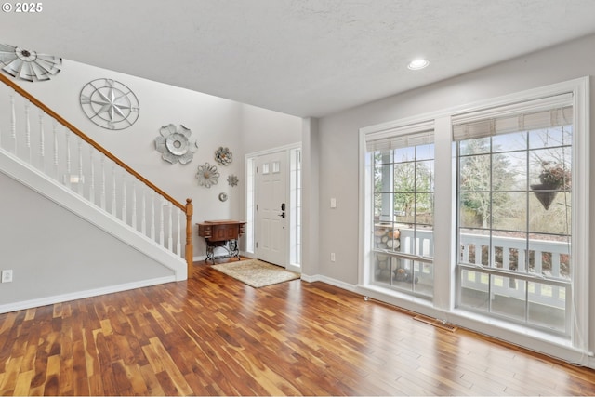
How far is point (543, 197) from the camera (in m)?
2.301
